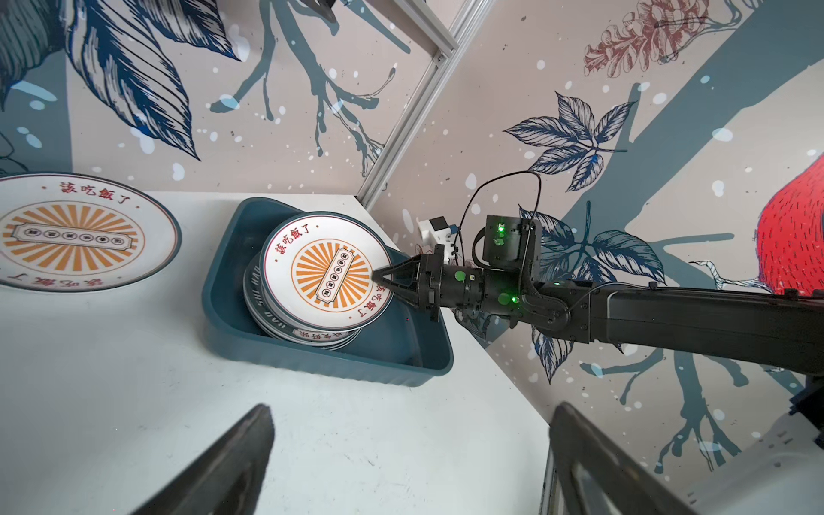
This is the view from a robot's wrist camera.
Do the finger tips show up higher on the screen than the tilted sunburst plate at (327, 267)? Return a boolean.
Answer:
false
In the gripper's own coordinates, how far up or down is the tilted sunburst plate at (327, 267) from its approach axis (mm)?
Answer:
down: 117 millimeters
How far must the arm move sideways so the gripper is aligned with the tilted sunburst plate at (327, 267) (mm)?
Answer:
left: 113 millimeters
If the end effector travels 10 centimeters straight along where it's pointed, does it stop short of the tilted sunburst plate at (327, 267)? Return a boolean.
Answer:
true
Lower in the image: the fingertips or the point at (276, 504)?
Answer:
the point at (276, 504)
